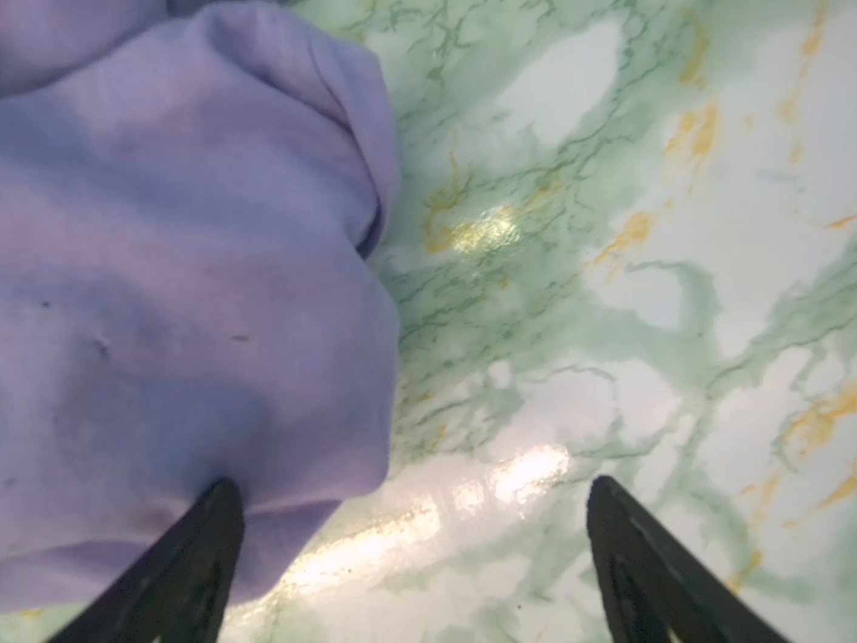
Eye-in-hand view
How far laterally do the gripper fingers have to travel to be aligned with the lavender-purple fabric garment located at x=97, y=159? Looks like 56 millimetres to the left.
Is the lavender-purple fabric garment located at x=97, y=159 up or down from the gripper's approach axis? The gripper should go up.
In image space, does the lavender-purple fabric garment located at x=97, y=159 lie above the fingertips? Yes.
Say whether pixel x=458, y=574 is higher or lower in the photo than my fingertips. Pixel x=458, y=574 is lower in the photo.
